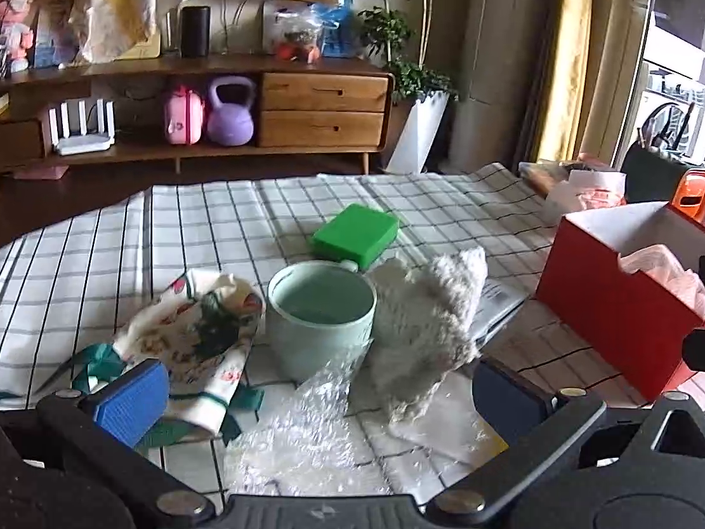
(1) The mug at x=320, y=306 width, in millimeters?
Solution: The width across the mug at x=320, y=306 works out to 90 mm.
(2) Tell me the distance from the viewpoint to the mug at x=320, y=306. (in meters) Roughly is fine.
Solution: The distance from the camera to the mug at x=320, y=306 is 0.40 m.
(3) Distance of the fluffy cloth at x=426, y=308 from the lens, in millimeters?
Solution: The camera is separated from the fluffy cloth at x=426, y=308 by 376 mm.
